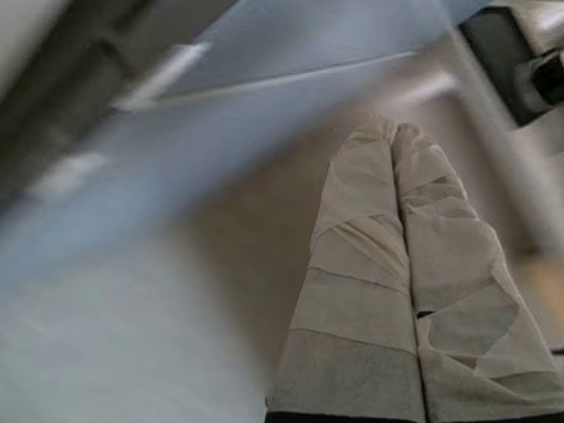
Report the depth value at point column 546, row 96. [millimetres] 1082 mm
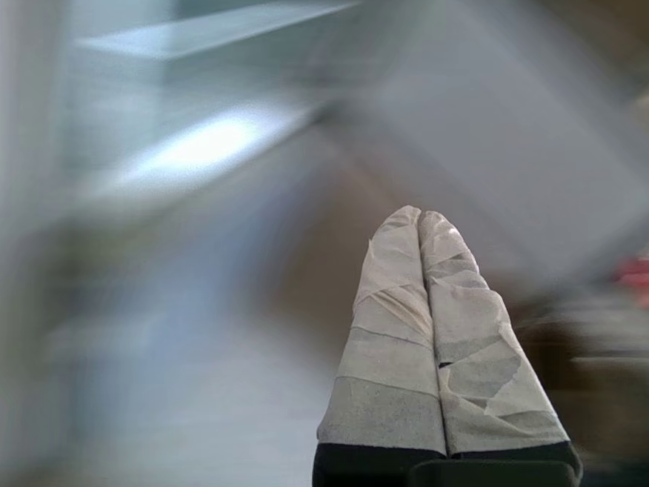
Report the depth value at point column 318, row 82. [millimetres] 892 mm
